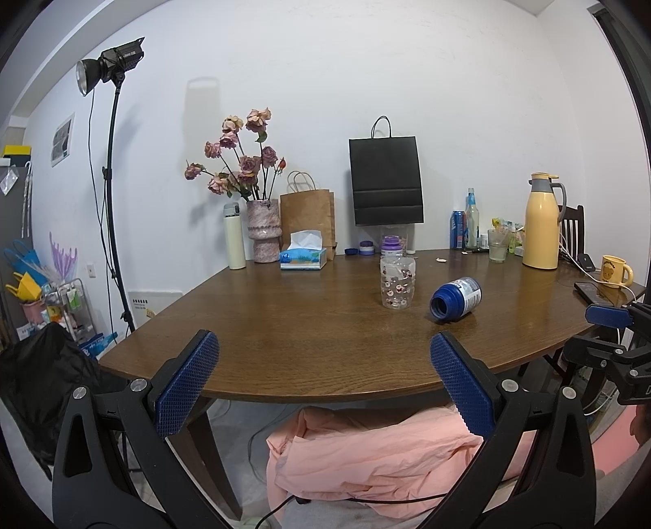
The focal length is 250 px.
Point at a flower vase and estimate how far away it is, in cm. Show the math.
Location: (265, 230)
Endpoints: (248, 232), (281, 230)
Span in the image = √((281 - 248)² + (232 - 230)²) = 33 px
Actual span ≈ 12.7 cm
Depth = focal length · actual span / span in the image = 250 · 12.7 / 33 = 96.2 cm
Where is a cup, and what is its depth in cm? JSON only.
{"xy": [498, 239], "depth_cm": 71.5}
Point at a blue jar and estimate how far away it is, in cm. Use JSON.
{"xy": [457, 296], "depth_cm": 36.5}
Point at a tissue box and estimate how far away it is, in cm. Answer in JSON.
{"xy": [299, 258], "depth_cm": 79.7}
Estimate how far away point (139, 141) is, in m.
0.948
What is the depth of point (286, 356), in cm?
33.0
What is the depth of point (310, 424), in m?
0.347
